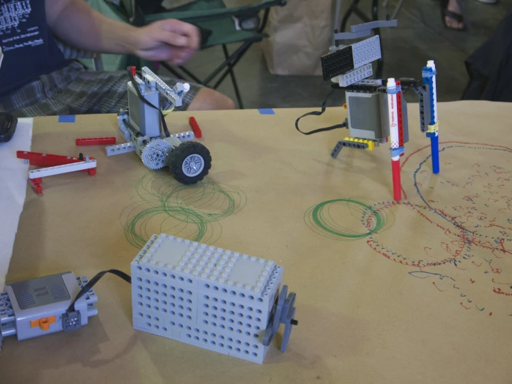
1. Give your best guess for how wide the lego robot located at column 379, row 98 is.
For the lego robot located at column 379, row 98, the width is 15.9 centimetres.
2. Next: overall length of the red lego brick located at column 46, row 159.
At full length, the red lego brick located at column 46, row 159 measures close to 9.4 centimetres.
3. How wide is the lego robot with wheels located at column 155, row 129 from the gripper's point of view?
The lego robot with wheels located at column 155, row 129 is approximately 12.7 centimetres in width.
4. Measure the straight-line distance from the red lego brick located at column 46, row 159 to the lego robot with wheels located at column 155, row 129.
The distance of the red lego brick located at column 46, row 159 from the lego robot with wheels located at column 155, row 129 is about 13.6 centimetres.
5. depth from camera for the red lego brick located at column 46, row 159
The estimated depth of the red lego brick located at column 46, row 159 from the camera is 99.6 centimetres.
